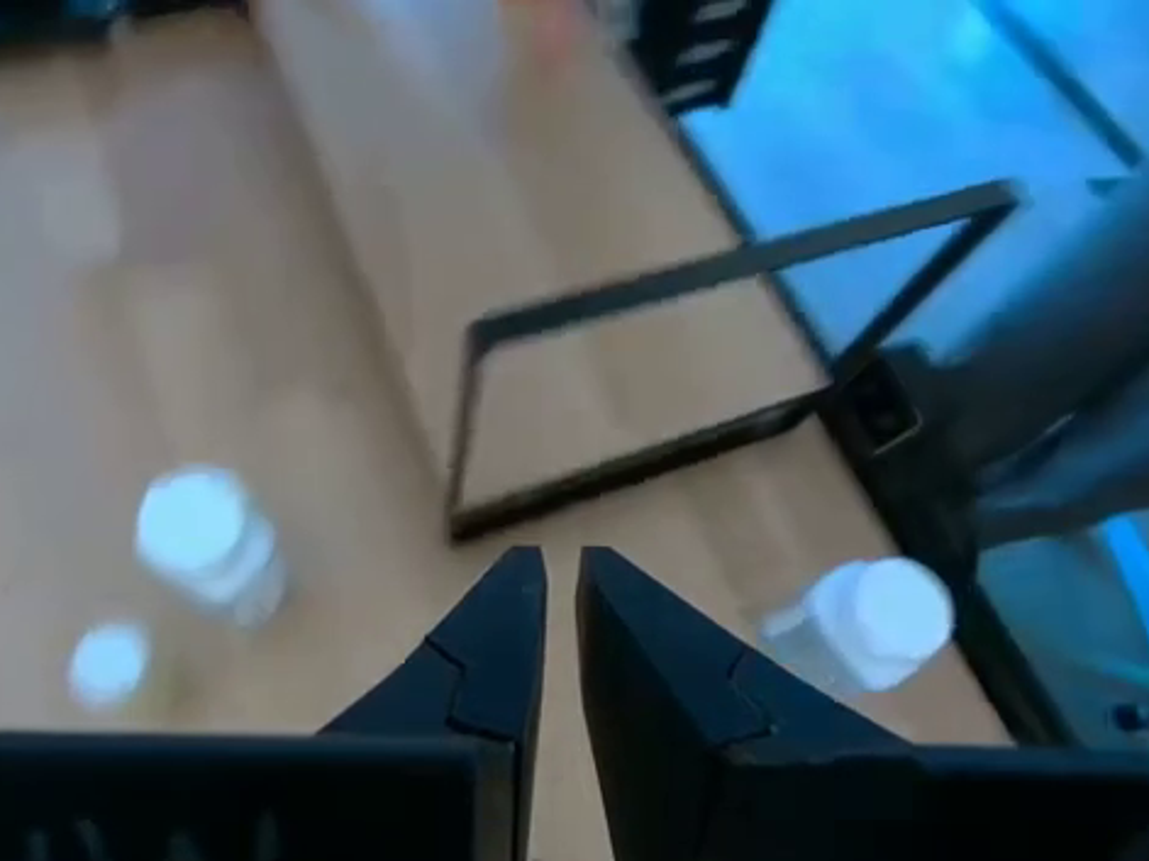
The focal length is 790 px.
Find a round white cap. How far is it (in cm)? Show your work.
Location: (106, 674)
Edge pixels: (109, 623), (109, 710)
Apparent span = 710 - 623 = 87 px
Physical span ≈ 3.2 cm
Distance = focal length × physical span / apparent span = 790 × 3.2 / 87 = 29.1 cm
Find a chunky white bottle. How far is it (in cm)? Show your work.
Location: (864, 630)
Edge pixels: (824, 575), (902, 682)
Apparent span = √((902 - 824)² + (682 - 575)²) = 132 px
Physical span ≈ 5.2 cm
Distance = focal length × physical span / apparent span = 790 × 5.2 / 132 = 31.1 cm
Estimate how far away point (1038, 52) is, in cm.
198.1
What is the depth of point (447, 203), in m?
0.43
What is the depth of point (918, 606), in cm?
30.7
